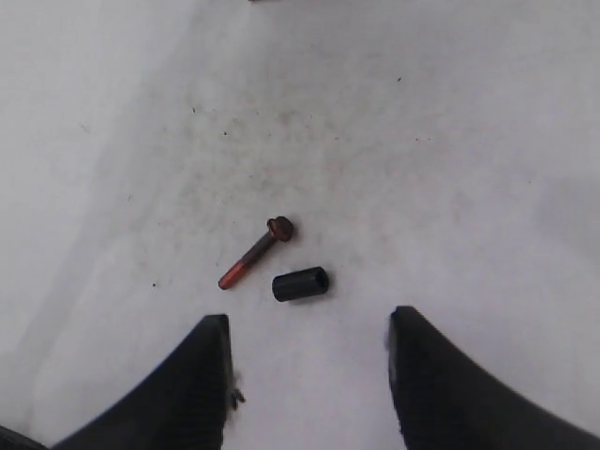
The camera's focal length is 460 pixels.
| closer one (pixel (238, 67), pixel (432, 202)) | Pixel (432, 202). |
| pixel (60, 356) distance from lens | 41.2 centimeters. |
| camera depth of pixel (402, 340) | 10.2 centimeters. |
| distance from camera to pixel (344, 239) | 27.7 centimeters. |
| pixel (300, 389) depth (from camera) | 28.2 centimeters. |
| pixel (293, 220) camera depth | 29.8 centimeters. |
